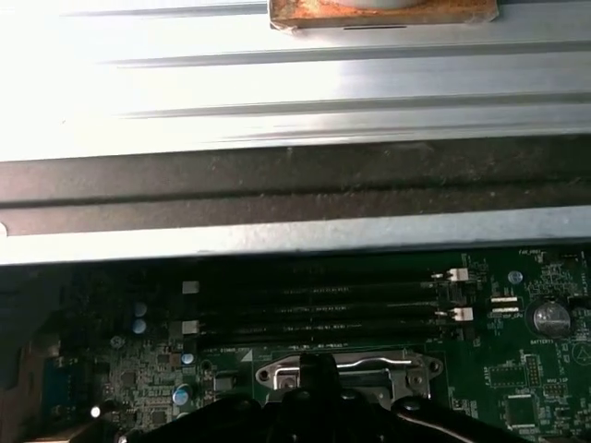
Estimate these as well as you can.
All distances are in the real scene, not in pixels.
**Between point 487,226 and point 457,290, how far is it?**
roughly 146 mm

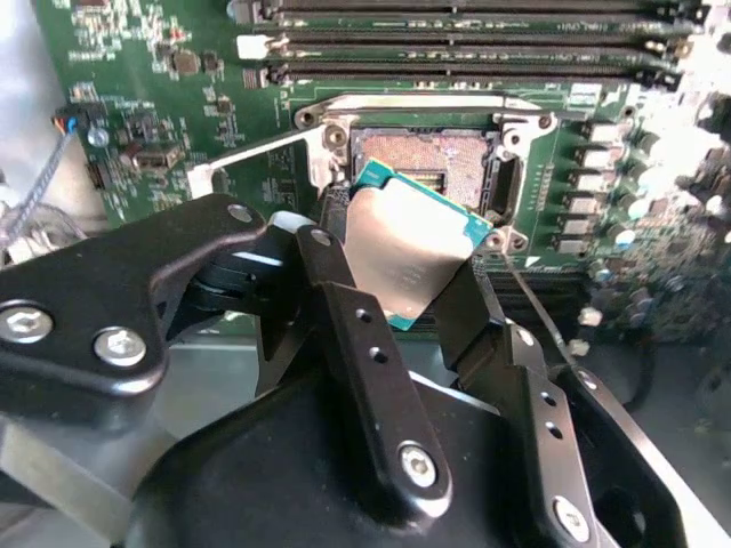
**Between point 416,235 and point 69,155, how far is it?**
roughly 171 mm

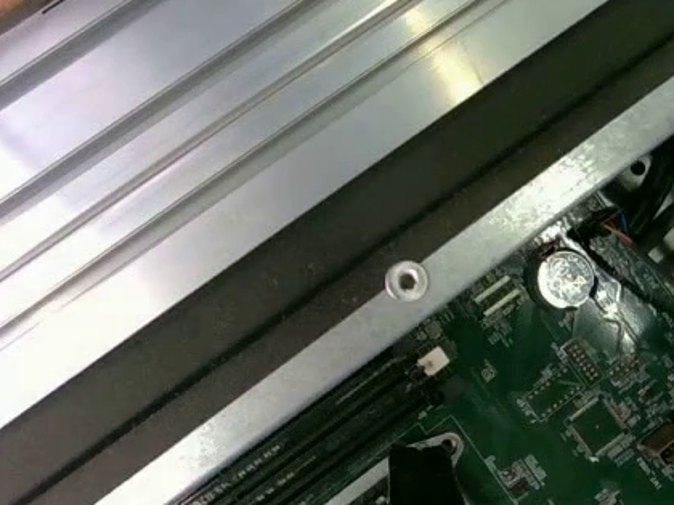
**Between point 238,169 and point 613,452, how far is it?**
roughly 174 mm

